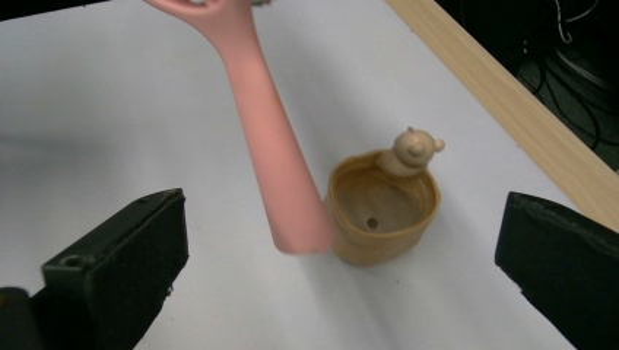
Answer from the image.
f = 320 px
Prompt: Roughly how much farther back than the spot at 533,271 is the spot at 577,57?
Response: 52.3 inches

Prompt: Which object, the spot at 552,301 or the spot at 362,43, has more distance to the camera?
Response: the spot at 362,43

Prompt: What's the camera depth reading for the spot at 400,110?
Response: 13.8 inches

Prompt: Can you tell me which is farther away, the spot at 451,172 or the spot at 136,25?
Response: the spot at 136,25

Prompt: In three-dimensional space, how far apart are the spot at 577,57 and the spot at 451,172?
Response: 63.1 inches

